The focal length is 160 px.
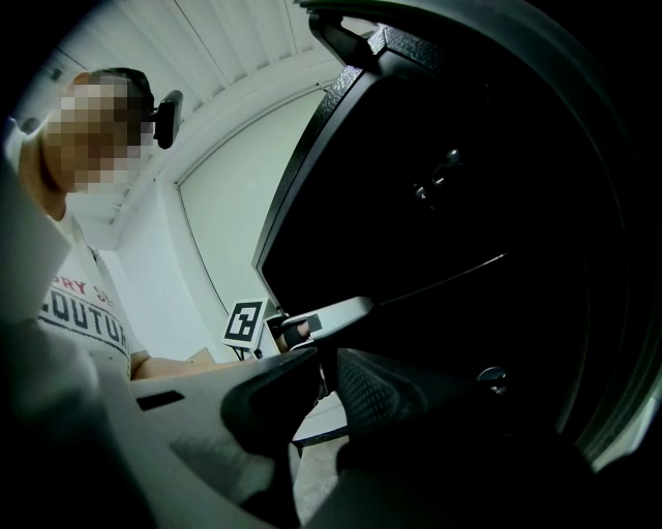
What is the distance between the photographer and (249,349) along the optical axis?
0.14 meters

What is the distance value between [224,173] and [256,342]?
1247 mm

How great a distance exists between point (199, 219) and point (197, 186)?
0.29 meters

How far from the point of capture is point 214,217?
88.6cm

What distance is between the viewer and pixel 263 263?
0.23 m

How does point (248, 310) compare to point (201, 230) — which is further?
point (201, 230)

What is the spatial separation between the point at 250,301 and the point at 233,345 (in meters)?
0.06

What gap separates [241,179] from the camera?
2.840ft

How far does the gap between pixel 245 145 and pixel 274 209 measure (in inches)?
47.71

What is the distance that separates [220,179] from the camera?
0.87 m

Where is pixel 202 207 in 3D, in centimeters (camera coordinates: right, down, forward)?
(-94.9, -44.0, 89.0)

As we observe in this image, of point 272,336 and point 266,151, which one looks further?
point 266,151

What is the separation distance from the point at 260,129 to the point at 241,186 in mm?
478

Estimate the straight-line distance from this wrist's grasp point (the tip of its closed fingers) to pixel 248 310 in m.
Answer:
0.12

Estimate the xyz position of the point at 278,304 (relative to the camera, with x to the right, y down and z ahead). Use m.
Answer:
(-0.096, 0.064, 0.262)

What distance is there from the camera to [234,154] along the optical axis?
0.86 m

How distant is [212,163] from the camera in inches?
34.31

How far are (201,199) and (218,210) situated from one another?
223 mm

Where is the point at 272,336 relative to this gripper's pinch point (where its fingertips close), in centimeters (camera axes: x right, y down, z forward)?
(-5.7, 2.0, 4.5)

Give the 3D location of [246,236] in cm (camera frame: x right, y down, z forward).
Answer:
(-53.2, -19.5, 87.4)

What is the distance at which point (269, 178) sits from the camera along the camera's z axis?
0.86 m

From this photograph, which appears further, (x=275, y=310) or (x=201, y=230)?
(x=201, y=230)

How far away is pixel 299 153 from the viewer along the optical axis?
109mm
